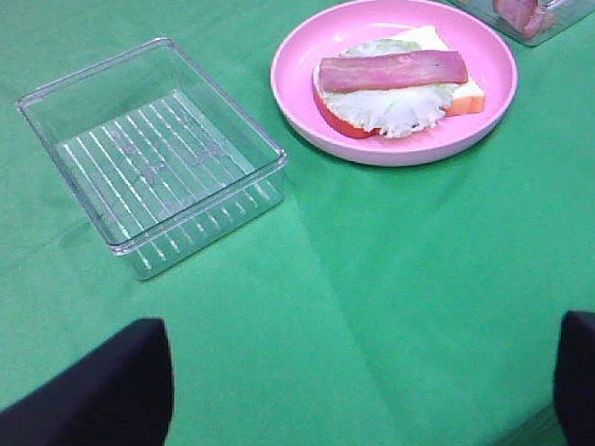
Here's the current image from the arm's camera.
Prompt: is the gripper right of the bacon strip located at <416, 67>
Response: no

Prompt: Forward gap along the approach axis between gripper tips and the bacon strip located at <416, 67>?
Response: It's 0.419m.

